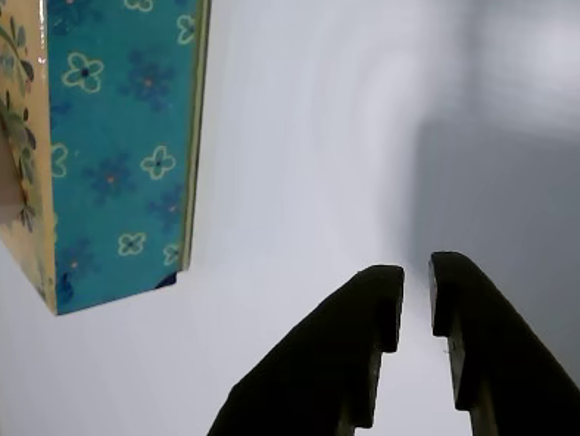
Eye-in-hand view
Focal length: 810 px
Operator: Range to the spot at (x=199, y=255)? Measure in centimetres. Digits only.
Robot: 27.3
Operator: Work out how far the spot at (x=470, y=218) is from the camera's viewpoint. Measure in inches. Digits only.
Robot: 7.3
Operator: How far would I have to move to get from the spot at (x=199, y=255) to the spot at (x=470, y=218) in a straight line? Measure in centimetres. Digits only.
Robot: 11.5
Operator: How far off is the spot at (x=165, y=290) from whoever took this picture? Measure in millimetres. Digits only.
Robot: 294
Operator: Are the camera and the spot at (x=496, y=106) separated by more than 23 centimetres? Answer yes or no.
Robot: no
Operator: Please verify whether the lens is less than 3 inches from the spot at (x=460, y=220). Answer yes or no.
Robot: no
